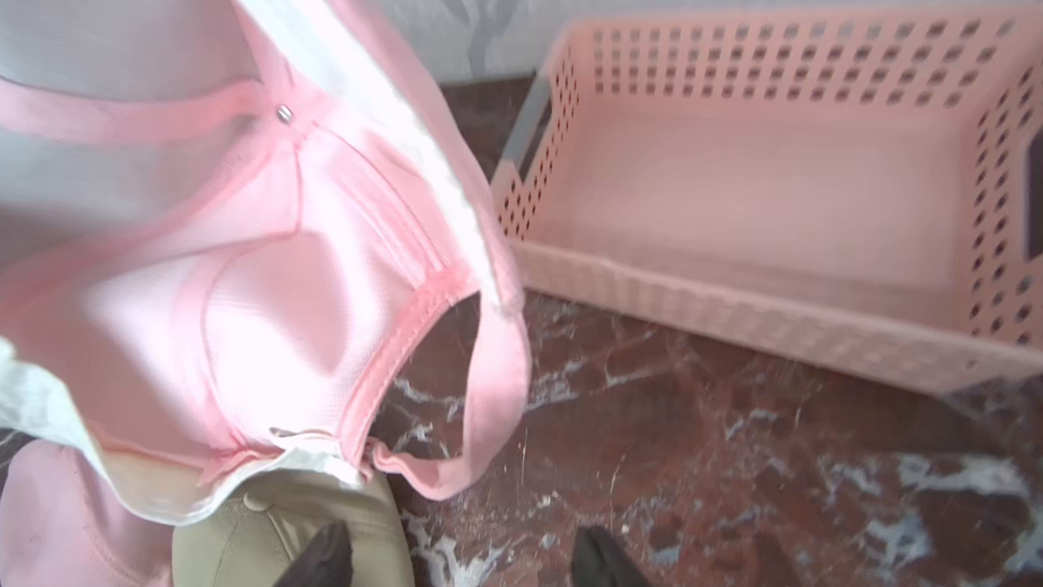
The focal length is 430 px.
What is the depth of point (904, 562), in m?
0.227
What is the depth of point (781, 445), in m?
0.264
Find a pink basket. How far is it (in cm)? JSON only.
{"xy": [795, 182], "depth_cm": 31.9}
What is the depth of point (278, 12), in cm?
10.5
